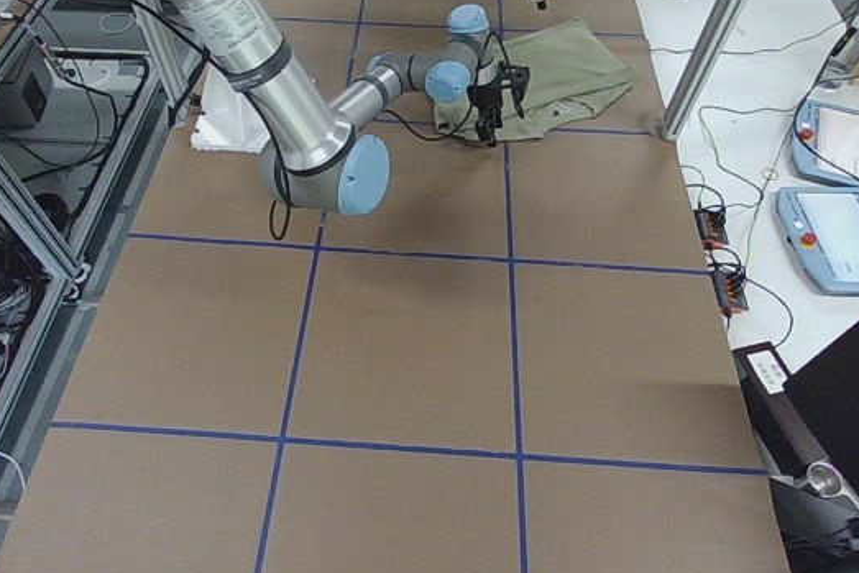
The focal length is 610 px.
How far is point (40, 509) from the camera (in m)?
0.960
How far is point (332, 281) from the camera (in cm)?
121.3
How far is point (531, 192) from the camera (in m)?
1.350
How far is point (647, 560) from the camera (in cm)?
91.6
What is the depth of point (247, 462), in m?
1.004
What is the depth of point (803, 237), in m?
1.361
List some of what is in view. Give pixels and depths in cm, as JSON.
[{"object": "black laptop computer", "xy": [856, 407], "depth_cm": 89.1}]
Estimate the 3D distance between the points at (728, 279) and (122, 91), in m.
2.467
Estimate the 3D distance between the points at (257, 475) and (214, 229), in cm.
53.9
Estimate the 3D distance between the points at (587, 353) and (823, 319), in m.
0.575
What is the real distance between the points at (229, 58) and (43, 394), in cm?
173.4
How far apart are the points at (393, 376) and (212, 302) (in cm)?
38.5
